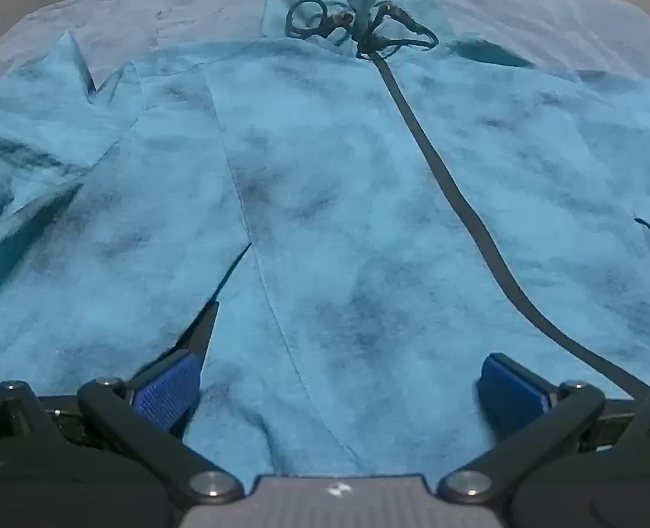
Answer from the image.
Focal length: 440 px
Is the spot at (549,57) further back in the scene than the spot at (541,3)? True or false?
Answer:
false
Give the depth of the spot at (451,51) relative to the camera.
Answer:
46.7 cm
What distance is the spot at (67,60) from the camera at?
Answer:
34.6 cm
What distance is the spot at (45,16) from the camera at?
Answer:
79.5 cm
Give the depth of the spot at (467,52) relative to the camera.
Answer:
46.4 cm
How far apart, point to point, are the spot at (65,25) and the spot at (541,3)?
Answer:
100.5 cm
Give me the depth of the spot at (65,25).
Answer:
69.5 cm
